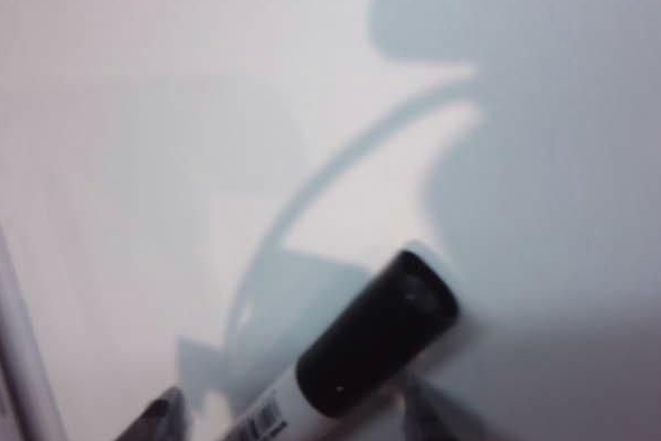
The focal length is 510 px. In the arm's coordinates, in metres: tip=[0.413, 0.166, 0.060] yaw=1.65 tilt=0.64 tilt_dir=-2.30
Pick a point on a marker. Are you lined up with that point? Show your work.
Marker: at (406, 306)
Where the gripper would land, going straight down: (309, 385)
Gap right in the image ~ 0.019 m
Gap up in the image ~ 0.019 m
Image right, in the arm's axes = (cos(yaw), sin(yaw)) = (cos(1.65), sin(1.65)) = (-0.079, 0.997)
Image up, in the arm's axes = (-sin(yaw), cos(yaw)) = (-0.997, -0.079)
Move = gap right * image right + gap up * image up = 0.019 * (-0.079, 0.997) + 0.019 * (-0.997, -0.079) = (-0.020, 0.017) m
New position = tip + move = (0.413, 0.166) + (-0.020, 0.017) = (0.393, 0.183) m
Distance to move = sqrt((-0.020)**2 + 0.017**2) = 0.026 m
Lined up (within 0.02 m)? 0.026 >= 0.02, so no
